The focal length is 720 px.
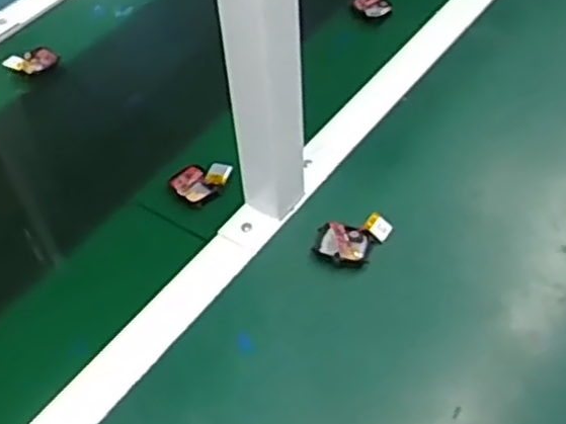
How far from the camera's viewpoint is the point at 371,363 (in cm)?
52.7

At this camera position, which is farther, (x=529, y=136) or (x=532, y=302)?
(x=529, y=136)

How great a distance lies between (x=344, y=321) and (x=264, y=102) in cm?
17.6

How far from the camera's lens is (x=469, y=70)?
0.75 meters

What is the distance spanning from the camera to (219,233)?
61.9 cm

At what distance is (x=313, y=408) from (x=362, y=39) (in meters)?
0.44

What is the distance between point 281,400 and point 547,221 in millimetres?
271

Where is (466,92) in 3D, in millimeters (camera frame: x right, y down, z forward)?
(187, -121, 741)

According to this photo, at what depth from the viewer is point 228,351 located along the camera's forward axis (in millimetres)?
540

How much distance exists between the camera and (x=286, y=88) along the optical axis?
1.754 feet

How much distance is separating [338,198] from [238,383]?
0.19m

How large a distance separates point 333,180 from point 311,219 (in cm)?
5.5

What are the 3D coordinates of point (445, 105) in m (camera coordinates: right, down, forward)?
(0.163, -0.107, 0.731)

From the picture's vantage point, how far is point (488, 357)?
52.3cm

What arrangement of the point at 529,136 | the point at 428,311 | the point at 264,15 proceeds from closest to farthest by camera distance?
the point at 264,15 → the point at 428,311 → the point at 529,136

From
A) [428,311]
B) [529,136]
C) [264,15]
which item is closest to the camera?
[264,15]

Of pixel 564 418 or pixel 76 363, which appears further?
pixel 76 363

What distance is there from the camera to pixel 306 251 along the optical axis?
0.59 m

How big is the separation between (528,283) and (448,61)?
285 mm

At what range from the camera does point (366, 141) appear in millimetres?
680

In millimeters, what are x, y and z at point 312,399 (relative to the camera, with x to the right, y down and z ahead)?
(21, 136, 514)

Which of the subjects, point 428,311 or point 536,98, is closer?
point 428,311

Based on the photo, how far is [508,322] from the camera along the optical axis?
541 millimetres
